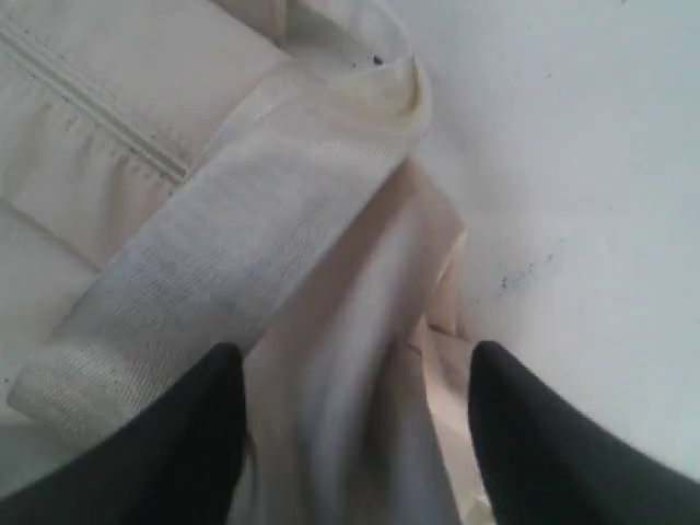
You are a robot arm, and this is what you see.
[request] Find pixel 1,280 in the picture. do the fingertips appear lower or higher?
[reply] In the picture, the fingertips appear lower than pixel 1,280.
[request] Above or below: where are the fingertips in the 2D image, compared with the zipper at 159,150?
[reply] In the 2D image, the fingertips are below the zipper at 159,150.
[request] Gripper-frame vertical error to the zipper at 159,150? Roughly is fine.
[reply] For the arm to point straight at the zipper at 159,150, its up/down shift in the gripper frame is 0.04 m up.
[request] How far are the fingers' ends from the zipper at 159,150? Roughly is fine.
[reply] The straight-line distance between the gripper tips and the zipper at 159,150 is 0.09 m.
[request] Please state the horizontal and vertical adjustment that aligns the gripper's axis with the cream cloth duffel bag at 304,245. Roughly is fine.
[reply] To center the cream cloth duffel bag at 304,245 on the tool axis, the gripper moves 0.01 m to the left and 0.03 m up.
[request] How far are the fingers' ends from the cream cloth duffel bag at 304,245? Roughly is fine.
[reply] The straight-line distance between the gripper tips and the cream cloth duffel bag at 304,245 is 0.03 m.
